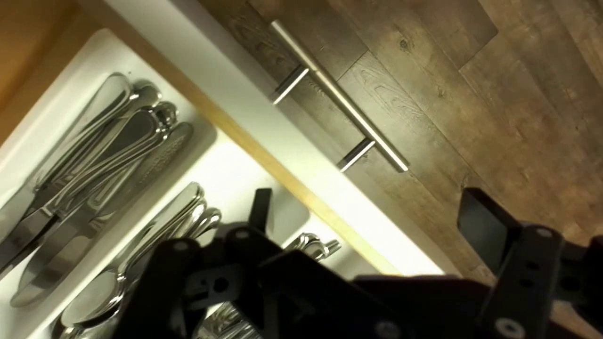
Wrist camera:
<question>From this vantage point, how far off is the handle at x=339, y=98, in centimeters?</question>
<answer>28.3 cm</answer>
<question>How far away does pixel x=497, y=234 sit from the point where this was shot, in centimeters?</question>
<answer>13.0 cm</answer>
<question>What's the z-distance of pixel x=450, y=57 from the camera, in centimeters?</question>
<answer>102.0 cm</answer>
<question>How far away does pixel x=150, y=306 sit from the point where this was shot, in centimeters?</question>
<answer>8.4 cm</answer>
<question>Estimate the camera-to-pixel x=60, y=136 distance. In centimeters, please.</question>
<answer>25.7 cm</answer>
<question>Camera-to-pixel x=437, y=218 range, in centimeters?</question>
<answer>120.6 cm</answer>
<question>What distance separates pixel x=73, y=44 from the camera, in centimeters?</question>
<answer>21.7 cm</answer>
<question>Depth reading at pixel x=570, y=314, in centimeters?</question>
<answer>144.4 cm</answer>
